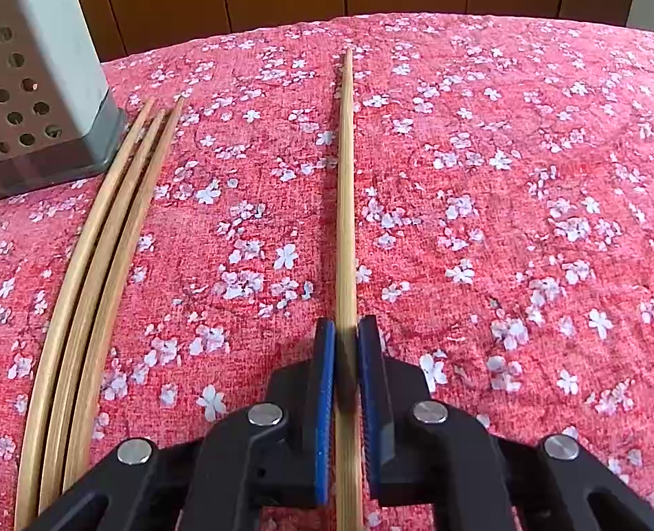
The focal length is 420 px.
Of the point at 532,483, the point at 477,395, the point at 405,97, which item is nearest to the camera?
the point at 532,483

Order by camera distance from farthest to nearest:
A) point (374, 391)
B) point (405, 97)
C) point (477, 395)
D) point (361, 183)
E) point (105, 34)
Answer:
point (105, 34), point (405, 97), point (361, 183), point (477, 395), point (374, 391)

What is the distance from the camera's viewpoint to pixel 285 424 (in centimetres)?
8.0

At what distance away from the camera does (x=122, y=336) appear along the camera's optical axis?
0.138 metres

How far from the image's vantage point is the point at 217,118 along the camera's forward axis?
20.9 centimetres

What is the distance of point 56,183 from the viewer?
191 millimetres

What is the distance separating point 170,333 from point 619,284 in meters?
0.163

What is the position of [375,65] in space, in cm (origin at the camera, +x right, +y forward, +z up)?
(2.8, 23.0, 11.8)

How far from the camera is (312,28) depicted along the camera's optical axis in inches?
10.52

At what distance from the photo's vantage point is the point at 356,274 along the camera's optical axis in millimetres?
146

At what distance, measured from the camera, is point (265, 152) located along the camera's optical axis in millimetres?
188

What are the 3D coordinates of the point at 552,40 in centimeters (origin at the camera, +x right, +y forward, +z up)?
(17.0, 25.4, 16.6)

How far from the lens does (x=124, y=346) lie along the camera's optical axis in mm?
136

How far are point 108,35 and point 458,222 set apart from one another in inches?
56.43

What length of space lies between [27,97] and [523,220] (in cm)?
22.6

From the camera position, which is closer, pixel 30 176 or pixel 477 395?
pixel 477 395

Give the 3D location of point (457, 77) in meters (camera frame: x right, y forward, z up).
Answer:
(0.075, 0.220, 0.108)

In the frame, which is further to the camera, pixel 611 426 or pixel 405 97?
pixel 405 97

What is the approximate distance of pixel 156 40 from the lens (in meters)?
1.171

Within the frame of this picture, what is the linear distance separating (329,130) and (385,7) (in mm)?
1252

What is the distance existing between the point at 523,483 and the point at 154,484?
0.222 feet

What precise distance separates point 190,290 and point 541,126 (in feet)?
0.601

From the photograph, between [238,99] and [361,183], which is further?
[238,99]
